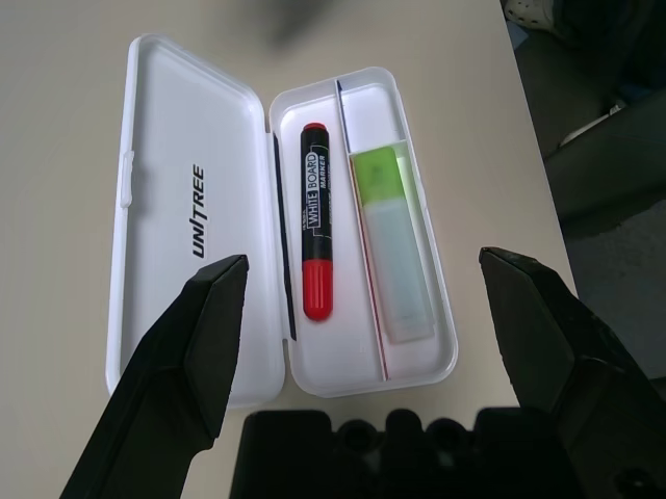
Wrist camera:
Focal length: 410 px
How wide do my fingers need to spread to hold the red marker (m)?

0.017

